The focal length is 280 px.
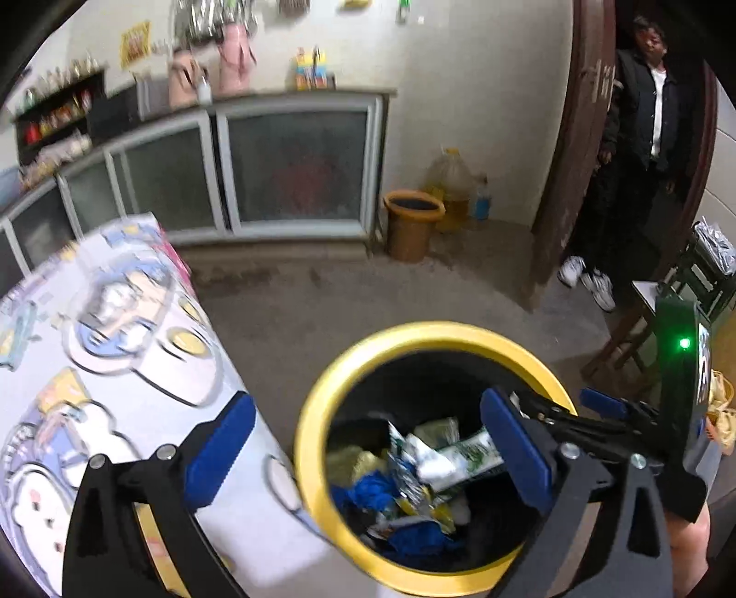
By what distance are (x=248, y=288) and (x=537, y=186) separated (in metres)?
1.868

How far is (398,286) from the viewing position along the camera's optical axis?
1148 mm

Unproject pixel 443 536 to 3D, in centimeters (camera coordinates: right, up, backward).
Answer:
(8.5, -24.9, -23.5)

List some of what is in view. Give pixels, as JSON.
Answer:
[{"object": "table", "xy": [69, 367]}]

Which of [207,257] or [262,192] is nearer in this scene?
[262,192]

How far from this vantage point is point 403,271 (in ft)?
4.030

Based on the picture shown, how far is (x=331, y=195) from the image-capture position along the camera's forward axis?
1076mm

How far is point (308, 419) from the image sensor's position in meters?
0.224

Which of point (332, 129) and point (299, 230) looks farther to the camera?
point (299, 230)

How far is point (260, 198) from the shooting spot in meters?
1.056

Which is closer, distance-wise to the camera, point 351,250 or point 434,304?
point 434,304

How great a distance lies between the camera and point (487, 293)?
3.794ft

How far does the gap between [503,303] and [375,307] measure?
0.565 metres

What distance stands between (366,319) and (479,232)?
40.39 inches

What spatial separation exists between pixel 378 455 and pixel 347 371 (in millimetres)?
218

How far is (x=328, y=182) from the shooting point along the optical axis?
1037mm

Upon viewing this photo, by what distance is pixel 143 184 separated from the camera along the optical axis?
877 mm

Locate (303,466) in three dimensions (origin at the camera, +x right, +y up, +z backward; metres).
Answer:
(-0.049, -0.119, -0.193)
